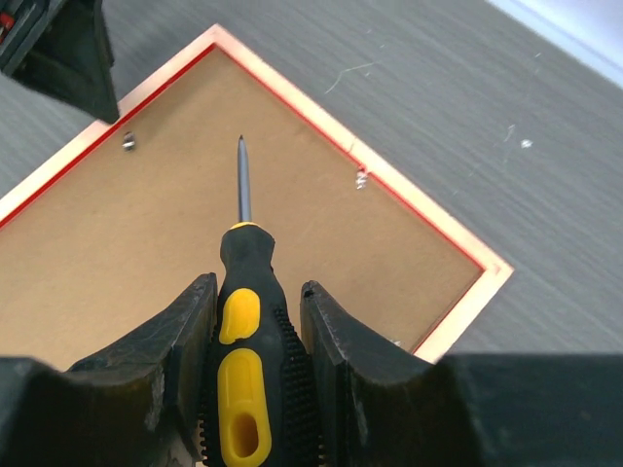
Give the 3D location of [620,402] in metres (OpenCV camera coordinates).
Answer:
(0.023, 0.013, 0.034)

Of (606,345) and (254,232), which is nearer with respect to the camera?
(254,232)

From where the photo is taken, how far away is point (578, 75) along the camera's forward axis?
1.366 feet

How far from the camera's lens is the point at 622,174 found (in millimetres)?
390

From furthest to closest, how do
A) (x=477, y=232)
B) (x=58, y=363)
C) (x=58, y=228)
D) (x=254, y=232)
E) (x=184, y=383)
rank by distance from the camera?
(x=477, y=232) > (x=58, y=228) > (x=58, y=363) > (x=254, y=232) > (x=184, y=383)

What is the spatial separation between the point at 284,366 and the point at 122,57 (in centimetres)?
38.8

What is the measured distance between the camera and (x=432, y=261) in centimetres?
34.6

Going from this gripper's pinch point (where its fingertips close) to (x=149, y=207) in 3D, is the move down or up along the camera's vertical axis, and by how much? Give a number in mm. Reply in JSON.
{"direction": "up", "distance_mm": 41}

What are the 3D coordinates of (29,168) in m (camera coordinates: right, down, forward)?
(-0.250, -0.058, 0.349)

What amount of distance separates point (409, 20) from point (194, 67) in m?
0.214

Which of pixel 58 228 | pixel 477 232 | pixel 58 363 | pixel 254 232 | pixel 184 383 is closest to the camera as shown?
pixel 184 383

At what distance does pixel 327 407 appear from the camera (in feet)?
0.287

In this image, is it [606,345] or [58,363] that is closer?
[58,363]

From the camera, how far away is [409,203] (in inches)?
13.83

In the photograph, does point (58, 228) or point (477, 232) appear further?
point (477, 232)

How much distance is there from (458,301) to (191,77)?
0.299m

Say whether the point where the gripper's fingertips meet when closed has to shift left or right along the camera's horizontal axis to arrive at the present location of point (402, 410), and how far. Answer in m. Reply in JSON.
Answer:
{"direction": "right", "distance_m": 0.029}

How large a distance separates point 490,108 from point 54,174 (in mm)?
389

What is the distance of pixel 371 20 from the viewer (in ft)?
1.376

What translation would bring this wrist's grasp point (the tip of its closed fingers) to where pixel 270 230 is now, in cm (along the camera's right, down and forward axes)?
(-1.5, -2.3, 19.1)

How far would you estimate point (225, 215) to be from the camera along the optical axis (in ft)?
1.117

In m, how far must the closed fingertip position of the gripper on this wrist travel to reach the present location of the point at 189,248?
0.199

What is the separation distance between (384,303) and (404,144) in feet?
0.472

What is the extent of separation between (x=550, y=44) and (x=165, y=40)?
1.209 ft

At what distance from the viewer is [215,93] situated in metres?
0.374

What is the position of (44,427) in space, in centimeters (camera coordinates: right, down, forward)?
(-2.7, 1.9, 3.9)

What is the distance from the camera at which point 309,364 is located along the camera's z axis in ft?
0.369
